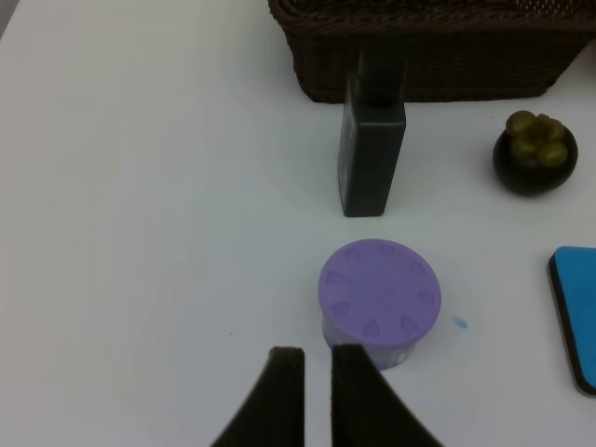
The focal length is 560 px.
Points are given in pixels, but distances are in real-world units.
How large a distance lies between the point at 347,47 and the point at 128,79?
21.9 centimetres

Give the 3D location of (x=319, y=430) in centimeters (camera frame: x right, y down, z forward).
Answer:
(1.0, 12.6, 35.2)

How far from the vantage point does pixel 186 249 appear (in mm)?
428

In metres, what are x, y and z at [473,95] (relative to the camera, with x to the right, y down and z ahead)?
(0.156, -0.121, 0.522)

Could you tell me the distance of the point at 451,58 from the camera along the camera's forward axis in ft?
1.553

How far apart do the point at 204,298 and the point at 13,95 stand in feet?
0.933

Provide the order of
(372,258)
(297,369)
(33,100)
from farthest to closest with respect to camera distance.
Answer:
(33,100)
(372,258)
(297,369)

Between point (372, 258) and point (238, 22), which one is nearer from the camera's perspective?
point (372, 258)

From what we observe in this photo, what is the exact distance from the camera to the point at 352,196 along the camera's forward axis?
1.406 feet

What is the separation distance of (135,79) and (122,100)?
1.17 inches

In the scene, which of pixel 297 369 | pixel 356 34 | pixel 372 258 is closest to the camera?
pixel 297 369

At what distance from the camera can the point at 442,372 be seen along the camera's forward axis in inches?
14.80

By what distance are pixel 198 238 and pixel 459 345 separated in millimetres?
206

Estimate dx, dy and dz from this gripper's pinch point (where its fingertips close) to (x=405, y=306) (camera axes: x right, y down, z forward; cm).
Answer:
(5.9, 1.9, 22.1)

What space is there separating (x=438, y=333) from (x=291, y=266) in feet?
0.378

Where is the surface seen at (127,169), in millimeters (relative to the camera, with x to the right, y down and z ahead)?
(-147, -48, 473)

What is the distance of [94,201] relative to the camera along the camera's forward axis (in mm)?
452

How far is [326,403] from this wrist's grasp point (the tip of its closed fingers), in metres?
0.253

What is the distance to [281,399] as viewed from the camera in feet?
0.311

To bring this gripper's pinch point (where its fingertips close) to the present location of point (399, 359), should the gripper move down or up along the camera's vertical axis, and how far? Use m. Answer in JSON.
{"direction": "down", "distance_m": 0.056}

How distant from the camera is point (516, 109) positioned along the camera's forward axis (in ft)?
1.732

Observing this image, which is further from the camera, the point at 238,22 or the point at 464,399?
the point at 238,22

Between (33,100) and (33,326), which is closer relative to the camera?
(33,326)

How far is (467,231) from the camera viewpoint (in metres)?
0.446

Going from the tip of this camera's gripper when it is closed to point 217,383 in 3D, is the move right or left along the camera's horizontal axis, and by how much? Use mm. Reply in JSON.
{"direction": "left", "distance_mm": 59}

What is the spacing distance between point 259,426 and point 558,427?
331 mm

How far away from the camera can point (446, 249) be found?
43.5 cm
